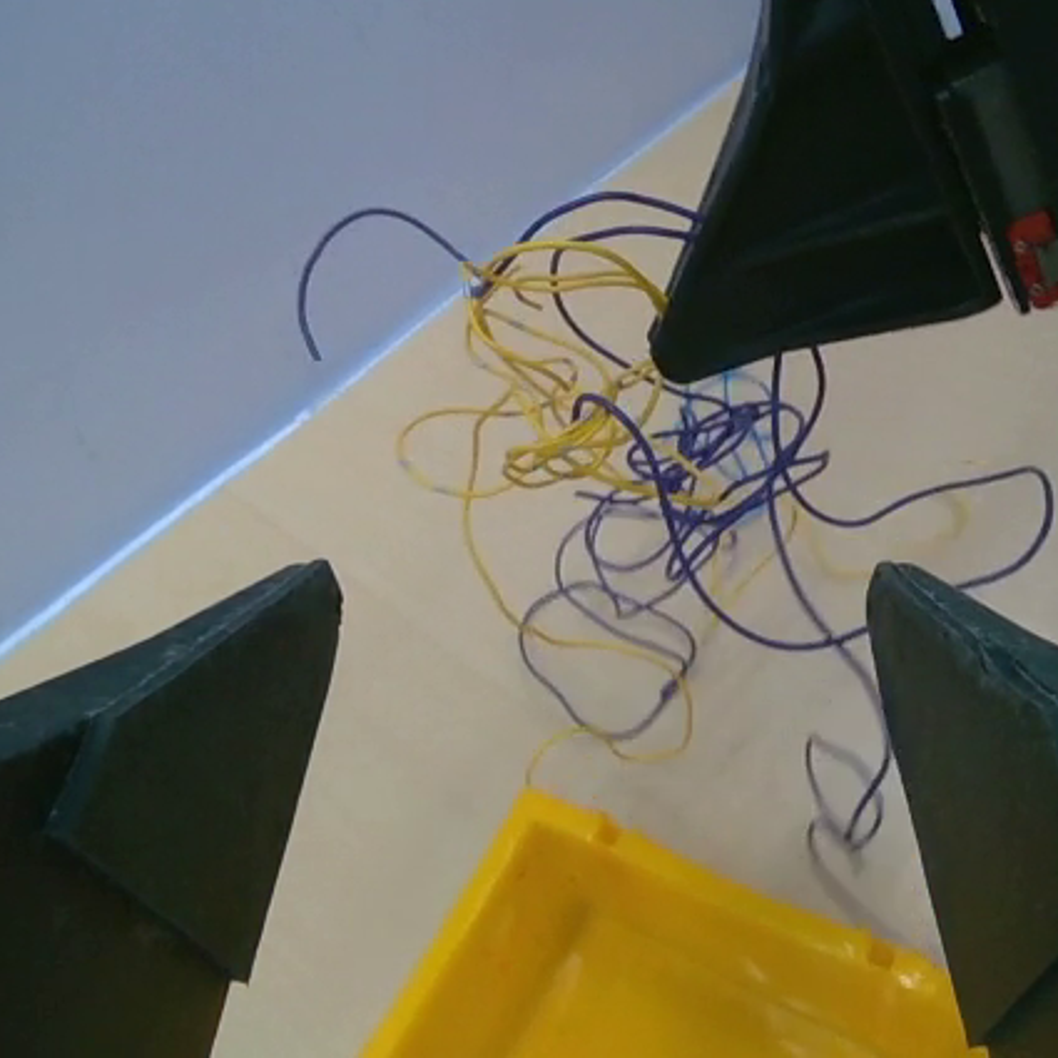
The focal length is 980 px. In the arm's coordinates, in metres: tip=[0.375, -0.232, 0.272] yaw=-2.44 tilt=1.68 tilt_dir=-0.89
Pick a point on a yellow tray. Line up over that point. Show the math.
Yellow tray: pixel (591, 944)
Where the gripper would land: (763, 1054)
Offset right in the image ≈ -0.058 m
Offset up in the image ≈ 0.037 m
Image right, in the arm's axes = (cos(yaw), sin(yaw)) = (cos(-2.44), sin(-2.44)) = (-0.764, -0.645)
Image up, in the arm's axes = (-sin(yaw), cos(yaw)) = (0.645, -0.764)
Move = offset right × image right + offset up × image up = -0.058 × (-0.764, -0.645) + 0.037 × (0.645, -0.764) = (0.068, 0.009) m
New position = tip + move = (0.375, -0.232) + (0.068, 0.009) = (0.443, -0.223) m
Distance to move = √(0.068² + 0.009²) = 0.069 m
Lined up to begin with (within 0.02 m)? 0.069 ≥ 0.02, so no
